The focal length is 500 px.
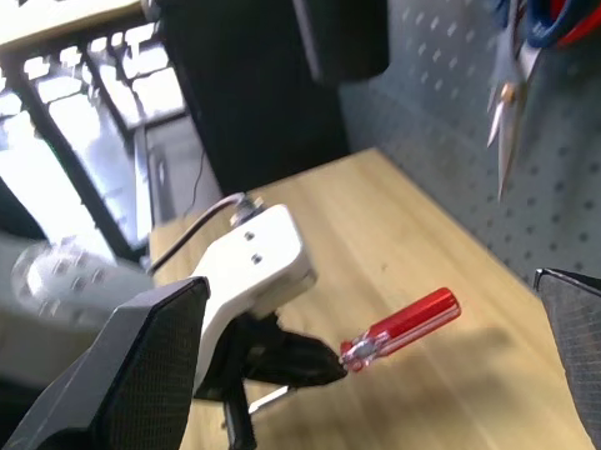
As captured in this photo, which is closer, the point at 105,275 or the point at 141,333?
the point at 141,333

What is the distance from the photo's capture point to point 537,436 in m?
0.271

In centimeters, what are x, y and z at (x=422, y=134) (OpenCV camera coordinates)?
(12.1, -8.9, 48.2)

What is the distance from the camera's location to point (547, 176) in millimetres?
316

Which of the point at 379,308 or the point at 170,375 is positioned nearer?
the point at 170,375

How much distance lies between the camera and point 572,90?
0.882ft

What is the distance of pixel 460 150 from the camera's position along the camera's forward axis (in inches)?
16.38

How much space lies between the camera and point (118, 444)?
0.207ft

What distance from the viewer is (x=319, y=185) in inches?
22.42

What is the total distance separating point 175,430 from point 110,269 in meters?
0.198

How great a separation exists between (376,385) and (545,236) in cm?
15.9

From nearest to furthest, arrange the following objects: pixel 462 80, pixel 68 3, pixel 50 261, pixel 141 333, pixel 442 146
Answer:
pixel 141 333 → pixel 50 261 → pixel 462 80 → pixel 442 146 → pixel 68 3

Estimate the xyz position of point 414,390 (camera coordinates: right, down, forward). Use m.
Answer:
(0.075, 0.110, 0.317)

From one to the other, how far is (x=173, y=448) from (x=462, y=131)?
375 mm

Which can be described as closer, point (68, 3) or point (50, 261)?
point (50, 261)

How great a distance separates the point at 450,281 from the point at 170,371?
1.119 ft

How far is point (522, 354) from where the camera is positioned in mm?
318

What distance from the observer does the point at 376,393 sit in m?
0.322

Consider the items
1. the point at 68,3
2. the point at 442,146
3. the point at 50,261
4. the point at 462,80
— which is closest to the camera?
the point at 50,261

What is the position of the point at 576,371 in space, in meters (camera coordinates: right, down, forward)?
(0.052, 0.027, 0.088)

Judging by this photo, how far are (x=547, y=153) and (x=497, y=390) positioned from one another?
0.155m

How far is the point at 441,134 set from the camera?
442mm

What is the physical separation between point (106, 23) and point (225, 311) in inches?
40.24
